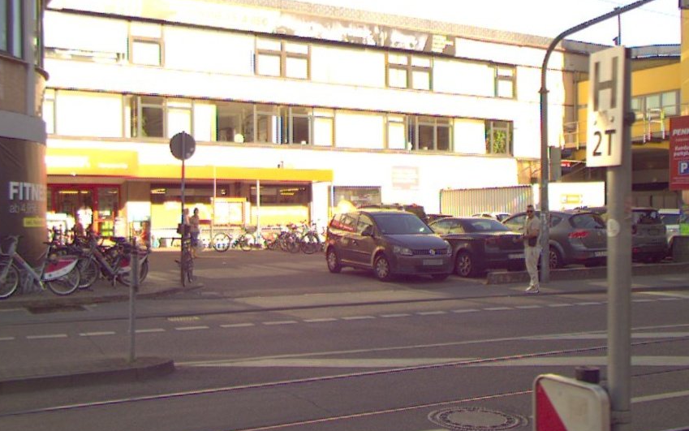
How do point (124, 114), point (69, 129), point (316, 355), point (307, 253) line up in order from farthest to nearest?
1. point (124, 114)
2. point (69, 129)
3. point (307, 253)
4. point (316, 355)

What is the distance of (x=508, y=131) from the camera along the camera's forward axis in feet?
145

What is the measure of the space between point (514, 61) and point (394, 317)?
3477cm

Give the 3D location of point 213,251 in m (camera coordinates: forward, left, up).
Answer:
(25.15, 4.16, -1.08)

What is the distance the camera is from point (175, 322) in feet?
37.7

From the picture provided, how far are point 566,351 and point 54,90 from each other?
90.8ft

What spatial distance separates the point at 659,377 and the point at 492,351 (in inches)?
72.6

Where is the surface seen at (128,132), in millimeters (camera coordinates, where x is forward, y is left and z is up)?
(32901, 8922, 3286)

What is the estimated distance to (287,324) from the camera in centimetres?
1113

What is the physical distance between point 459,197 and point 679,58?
12.3 metres

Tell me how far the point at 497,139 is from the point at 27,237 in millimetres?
33093

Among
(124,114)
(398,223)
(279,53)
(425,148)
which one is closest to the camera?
(398,223)

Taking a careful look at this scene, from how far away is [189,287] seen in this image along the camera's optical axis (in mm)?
15612

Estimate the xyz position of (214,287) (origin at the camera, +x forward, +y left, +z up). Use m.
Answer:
(15.57, 2.54, -1.36)

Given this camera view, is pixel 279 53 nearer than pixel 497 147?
Yes

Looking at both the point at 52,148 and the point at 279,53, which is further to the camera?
the point at 279,53

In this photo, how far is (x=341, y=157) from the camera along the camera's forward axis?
125ft

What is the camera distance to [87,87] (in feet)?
107

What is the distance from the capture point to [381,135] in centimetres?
3994

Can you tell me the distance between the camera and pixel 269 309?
12.8 m

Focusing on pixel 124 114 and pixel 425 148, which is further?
pixel 425 148

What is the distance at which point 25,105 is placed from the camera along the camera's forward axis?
15.2 metres

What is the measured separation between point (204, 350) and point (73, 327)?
2740mm
